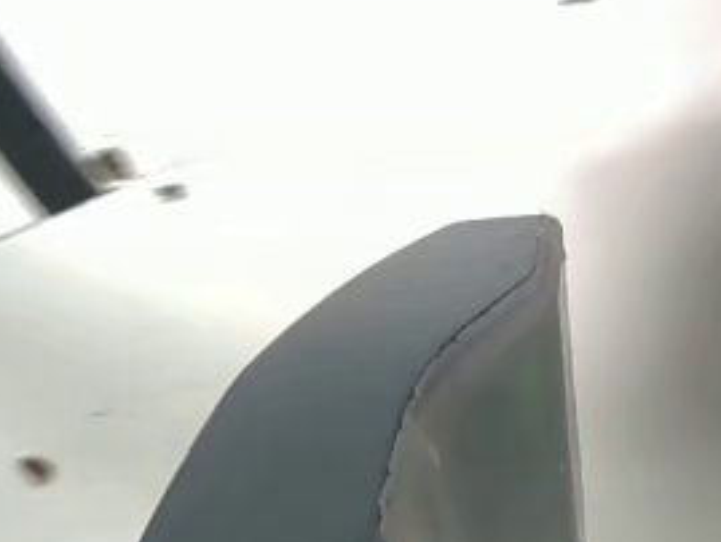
Say the depth of the spot at [660, 52]. The range from the camera to the spot at [660, 52] is 19.5cm.
What distance separates the spot at [679, 25] from the spot at [708, 411]? distance from the spot at [679, 25] to the spot at [708, 411] is roughly 9.1cm
What's the camera depth reading for the spot at [593, 379]? The depth of the spot at [593, 379] is 23.7cm.
Could you estimate how far the spot at [679, 25] is from the camera? Measured from the camera, the spot at [679, 25] is 19.2cm away.
Measure how far the spot at [513, 202] and the spot at [272, 79] are from each other. The spot at [513, 202] and the spot at [272, 79] are 5.5cm apart.
please estimate depth for the spot at [700, 309] The picture puts the spot at [700, 309] at a depth of 22.0cm.
What's the camera's distance to the spot at [513, 202]? The distance from the camera to the spot at [513, 202] comes out to 22.1cm.
